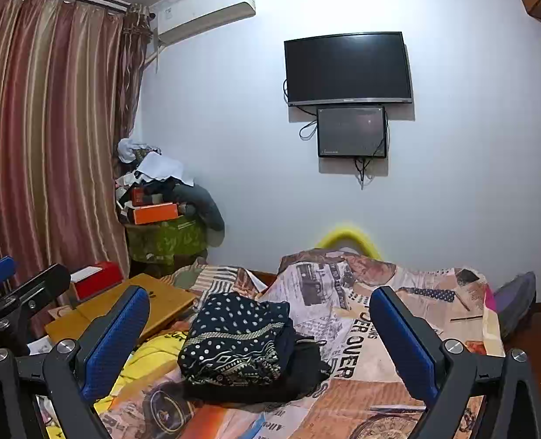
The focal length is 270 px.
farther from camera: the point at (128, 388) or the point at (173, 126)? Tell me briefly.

Probably the point at (173, 126).

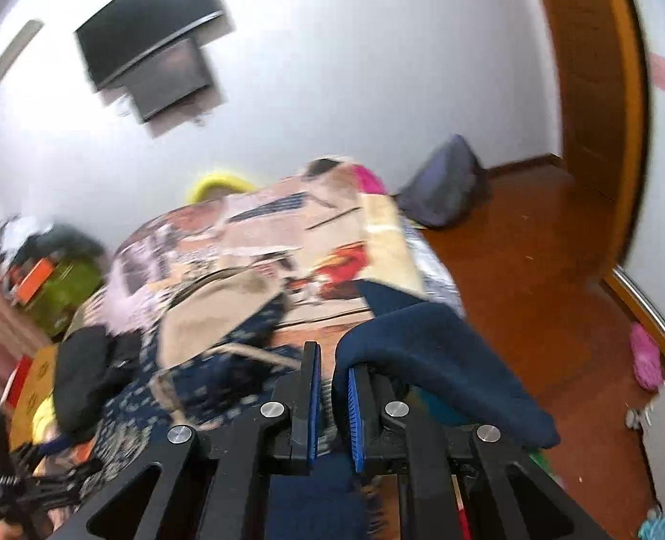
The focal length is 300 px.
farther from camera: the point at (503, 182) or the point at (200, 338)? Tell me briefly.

Probably the point at (503, 182).

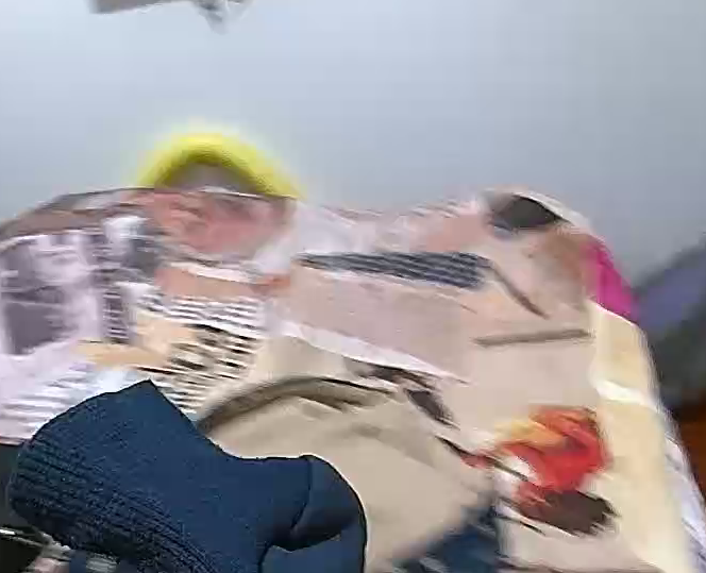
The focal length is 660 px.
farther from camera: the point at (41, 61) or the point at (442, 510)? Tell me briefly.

Probably the point at (41, 61).

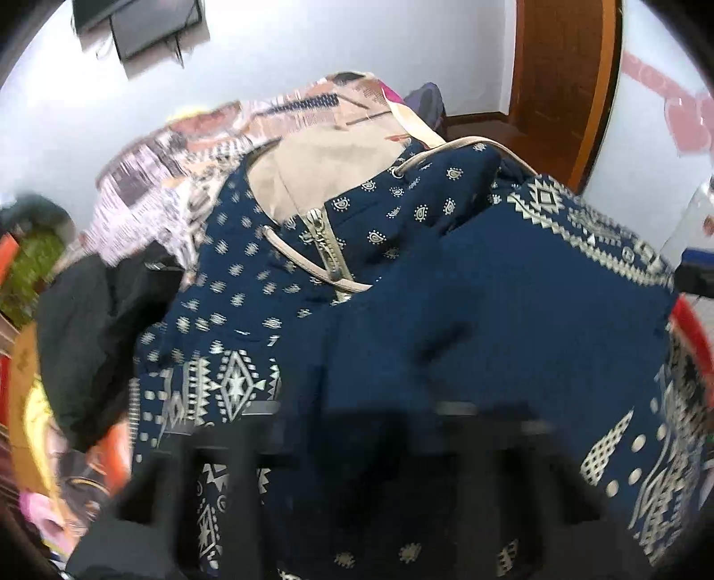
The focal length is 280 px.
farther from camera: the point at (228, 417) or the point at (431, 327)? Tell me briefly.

Probably the point at (228, 417).

